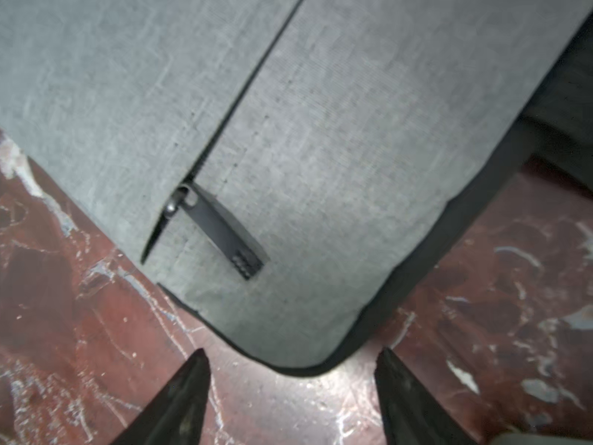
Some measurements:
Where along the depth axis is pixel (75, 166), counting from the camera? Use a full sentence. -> The estimated depth of pixel (75, 166) from the camera is 10.4 centimeters.
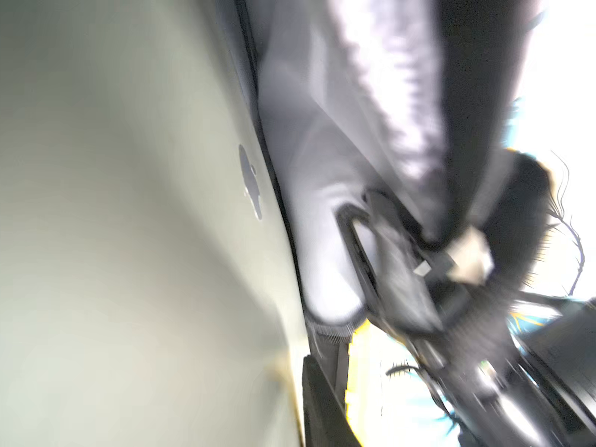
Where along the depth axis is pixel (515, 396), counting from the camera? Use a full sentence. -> The estimated depth of pixel (515, 396) from the camera is 18.0 centimeters.
